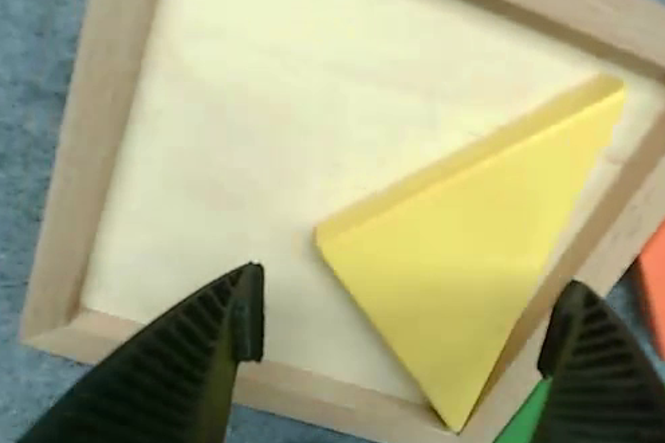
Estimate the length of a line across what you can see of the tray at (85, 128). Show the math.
Actual size ≈ 12.7 cm
Opposite edges: (73, 72), (654, 231)
Size in pixels = sqrt((654 - 73)^2 + (231 - 72)^2) = 602 px
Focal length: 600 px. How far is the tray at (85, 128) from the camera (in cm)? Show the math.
Distance = focal length * actual size / size in pixels = 600 * 12.7 / 602 = 12.7 cm
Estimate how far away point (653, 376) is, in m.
0.089
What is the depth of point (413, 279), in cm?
13.3
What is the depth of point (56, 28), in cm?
11.8
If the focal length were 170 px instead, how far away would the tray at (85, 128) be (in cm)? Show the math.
Distance = focal length * actual size / size in pixels = 170 * 12.7 / 602 = 3.6 cm
